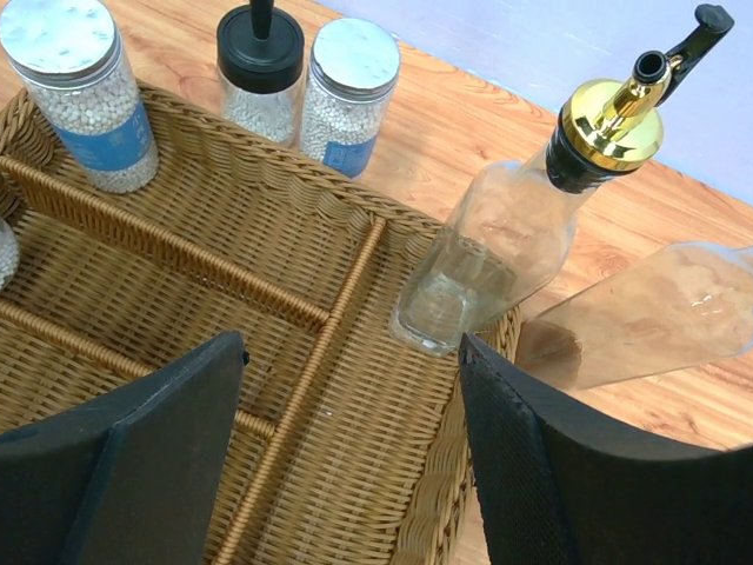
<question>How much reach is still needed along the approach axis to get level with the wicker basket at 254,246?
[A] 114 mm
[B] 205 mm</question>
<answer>B</answer>
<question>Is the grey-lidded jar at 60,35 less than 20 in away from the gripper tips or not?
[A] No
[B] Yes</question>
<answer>B</answer>
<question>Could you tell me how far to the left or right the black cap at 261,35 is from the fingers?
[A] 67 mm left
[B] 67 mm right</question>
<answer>A</answer>
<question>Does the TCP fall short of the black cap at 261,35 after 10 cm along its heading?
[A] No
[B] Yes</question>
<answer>B</answer>
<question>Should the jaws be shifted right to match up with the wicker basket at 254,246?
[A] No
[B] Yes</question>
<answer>A</answer>
